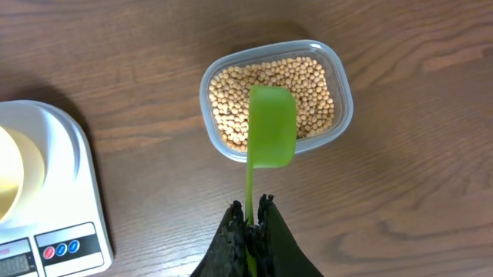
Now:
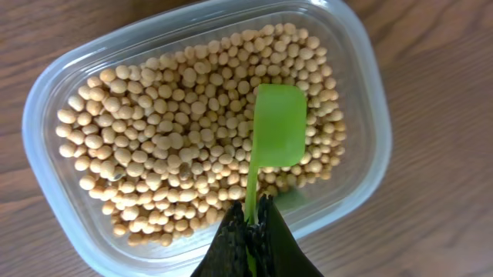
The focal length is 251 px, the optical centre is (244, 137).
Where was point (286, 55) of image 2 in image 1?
[306, 71]
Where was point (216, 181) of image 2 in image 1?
hidden
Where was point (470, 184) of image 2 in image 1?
[423, 167]
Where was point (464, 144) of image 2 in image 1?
[417, 140]
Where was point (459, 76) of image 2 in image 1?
[410, 99]
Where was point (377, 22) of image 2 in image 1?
[358, 65]
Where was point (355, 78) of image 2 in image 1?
[337, 81]
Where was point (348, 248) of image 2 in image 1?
[341, 198]
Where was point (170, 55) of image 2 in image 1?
[255, 65]
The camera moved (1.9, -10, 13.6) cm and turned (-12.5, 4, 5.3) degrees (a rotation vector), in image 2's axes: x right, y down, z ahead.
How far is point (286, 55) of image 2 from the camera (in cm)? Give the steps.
Match in image 1: (306, 71)
Lens distortion: small
Without the rotation = (306, 71) rotated by (12.5, -4, -5.3) degrees = (283, 4)
Parallax in y = 4 - 55 = -51 px
Pixels from centre = 4 - 137 = -133 px
Depth = (focal length * move down - pixels from centre * move ahead) / parallax = (251 * (-10) - (-133) * 13.6) / (-51) = (-2510 - (-1808.8)) / (-51) = -701.2 / (-51) = 13.7 cm
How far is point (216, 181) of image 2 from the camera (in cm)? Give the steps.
Match in image 1: hidden, so can't triangulate
Depth ~ 13.8 cm
